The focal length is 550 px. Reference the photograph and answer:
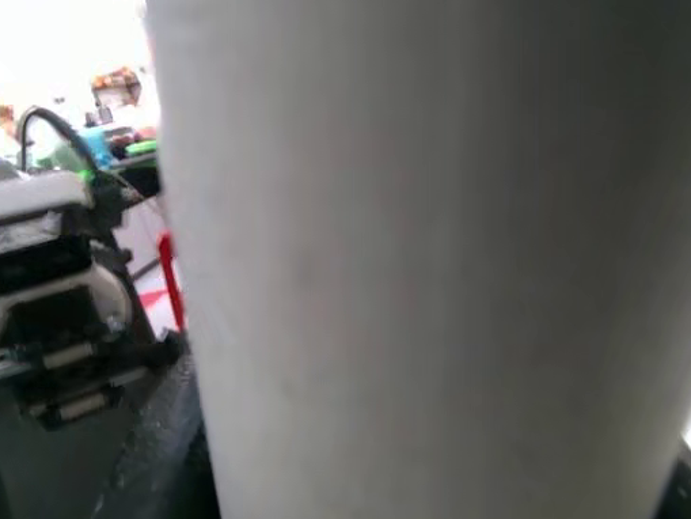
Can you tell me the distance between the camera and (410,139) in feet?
0.14

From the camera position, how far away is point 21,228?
0.21m

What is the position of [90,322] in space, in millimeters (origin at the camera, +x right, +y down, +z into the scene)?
(-108, 27, 231)

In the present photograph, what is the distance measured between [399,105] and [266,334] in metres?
0.03

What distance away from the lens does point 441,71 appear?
0.04m

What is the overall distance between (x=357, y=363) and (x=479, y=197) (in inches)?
0.75

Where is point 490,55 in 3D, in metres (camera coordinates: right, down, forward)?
(0.010, -0.014, 0.038)

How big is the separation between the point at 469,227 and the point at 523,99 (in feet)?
0.03

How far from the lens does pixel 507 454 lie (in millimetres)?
55

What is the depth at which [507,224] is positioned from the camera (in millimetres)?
44

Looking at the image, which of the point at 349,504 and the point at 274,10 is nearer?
the point at 274,10

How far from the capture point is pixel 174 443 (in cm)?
6.6

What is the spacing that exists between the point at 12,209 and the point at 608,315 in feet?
0.70

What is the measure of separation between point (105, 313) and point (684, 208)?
230mm

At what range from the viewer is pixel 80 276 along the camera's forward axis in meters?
0.22

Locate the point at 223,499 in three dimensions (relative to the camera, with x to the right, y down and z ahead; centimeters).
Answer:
(-1.5, 2.9, 6.6)

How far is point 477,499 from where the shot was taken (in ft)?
0.19

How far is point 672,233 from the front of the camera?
46 millimetres
